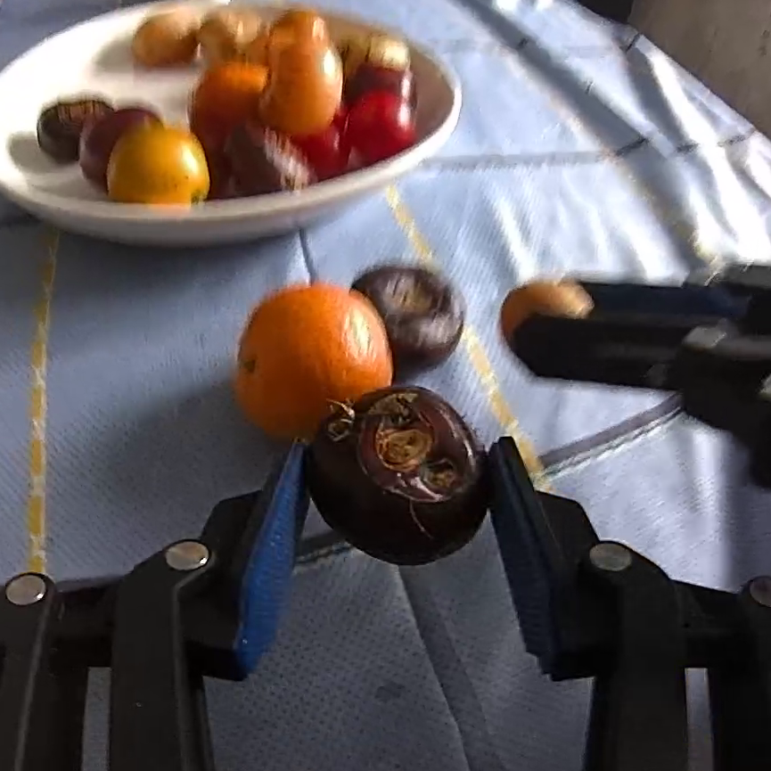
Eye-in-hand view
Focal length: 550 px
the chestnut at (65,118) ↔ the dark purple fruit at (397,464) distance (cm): 22.6
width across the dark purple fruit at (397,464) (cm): 3.7
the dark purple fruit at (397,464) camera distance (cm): 10.8
